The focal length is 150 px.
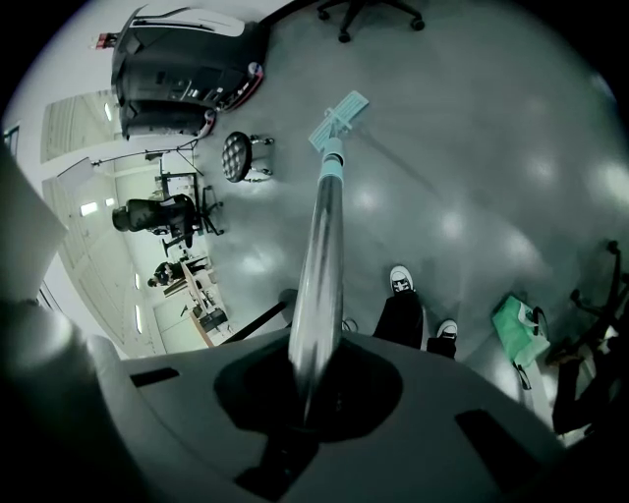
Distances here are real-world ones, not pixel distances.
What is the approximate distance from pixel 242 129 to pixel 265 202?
0.717 meters

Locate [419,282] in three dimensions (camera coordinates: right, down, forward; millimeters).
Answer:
(528, 153, 653)

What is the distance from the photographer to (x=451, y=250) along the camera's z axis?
0.525m

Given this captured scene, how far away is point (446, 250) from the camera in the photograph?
0.539 metres

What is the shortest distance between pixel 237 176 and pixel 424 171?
1029 mm

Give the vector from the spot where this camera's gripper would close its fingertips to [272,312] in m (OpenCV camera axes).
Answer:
(-0.376, 0.504, 1.174)

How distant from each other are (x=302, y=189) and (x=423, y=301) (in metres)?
0.938

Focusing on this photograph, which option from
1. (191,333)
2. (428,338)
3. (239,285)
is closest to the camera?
(428,338)

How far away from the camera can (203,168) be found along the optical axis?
157.9 cm

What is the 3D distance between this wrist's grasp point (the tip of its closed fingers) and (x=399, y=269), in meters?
0.691

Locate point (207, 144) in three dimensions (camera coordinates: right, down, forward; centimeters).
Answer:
(-132.7, -133.8, 137.0)

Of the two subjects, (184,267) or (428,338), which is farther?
(184,267)

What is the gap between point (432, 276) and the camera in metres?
0.606

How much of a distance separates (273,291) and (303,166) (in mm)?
1170

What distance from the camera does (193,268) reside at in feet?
10.439

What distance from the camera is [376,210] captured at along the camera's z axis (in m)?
0.671

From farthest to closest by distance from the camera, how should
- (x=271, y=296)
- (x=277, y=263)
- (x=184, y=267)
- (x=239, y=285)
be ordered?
(x=184, y=267) > (x=239, y=285) > (x=271, y=296) > (x=277, y=263)

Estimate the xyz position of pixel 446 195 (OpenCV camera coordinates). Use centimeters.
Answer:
(55.1, -23.9, 47.6)

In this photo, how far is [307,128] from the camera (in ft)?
2.314

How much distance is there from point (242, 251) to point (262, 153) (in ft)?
3.465

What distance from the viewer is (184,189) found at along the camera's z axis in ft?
6.323

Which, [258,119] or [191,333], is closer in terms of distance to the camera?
[258,119]

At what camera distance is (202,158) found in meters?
1.533

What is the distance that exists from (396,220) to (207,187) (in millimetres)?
2143

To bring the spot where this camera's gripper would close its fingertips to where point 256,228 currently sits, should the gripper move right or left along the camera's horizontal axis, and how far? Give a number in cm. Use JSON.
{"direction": "left", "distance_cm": 51.5}

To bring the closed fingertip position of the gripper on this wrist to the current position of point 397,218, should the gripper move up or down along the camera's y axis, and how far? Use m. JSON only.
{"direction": "up", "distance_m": 0.210}

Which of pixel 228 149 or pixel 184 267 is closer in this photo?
pixel 228 149
